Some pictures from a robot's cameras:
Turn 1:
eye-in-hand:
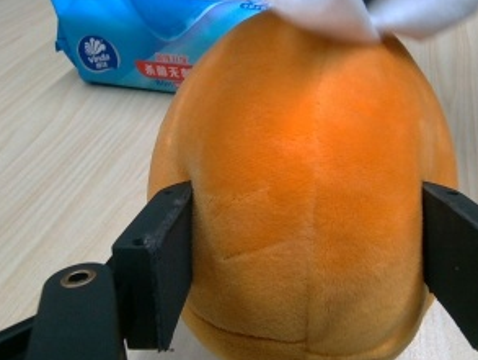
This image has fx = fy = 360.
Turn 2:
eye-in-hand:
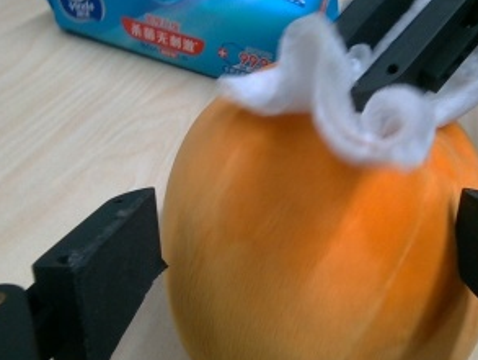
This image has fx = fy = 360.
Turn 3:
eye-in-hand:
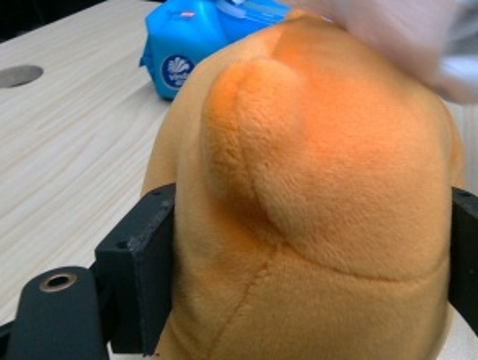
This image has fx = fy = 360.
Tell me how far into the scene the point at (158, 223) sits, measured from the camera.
7.5 centimetres
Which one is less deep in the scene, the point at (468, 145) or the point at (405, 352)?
the point at (405, 352)
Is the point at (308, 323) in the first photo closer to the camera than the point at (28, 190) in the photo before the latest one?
yes
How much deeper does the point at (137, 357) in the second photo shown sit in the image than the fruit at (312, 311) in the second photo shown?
7.1 centimetres
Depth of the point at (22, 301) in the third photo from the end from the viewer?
18.2 centimetres
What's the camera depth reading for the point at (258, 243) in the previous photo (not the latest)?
7.6 centimetres
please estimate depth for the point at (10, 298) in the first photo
18.4 centimetres
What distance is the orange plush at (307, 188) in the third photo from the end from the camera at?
7.3 centimetres
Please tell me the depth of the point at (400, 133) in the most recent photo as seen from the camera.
6.3 centimetres
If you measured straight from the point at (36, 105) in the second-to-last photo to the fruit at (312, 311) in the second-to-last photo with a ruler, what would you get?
22.5 centimetres
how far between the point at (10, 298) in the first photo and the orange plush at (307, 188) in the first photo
17.7 centimetres
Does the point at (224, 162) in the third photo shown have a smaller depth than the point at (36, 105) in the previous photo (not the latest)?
yes
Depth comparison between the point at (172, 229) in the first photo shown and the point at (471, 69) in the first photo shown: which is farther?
the point at (471, 69) in the first photo shown
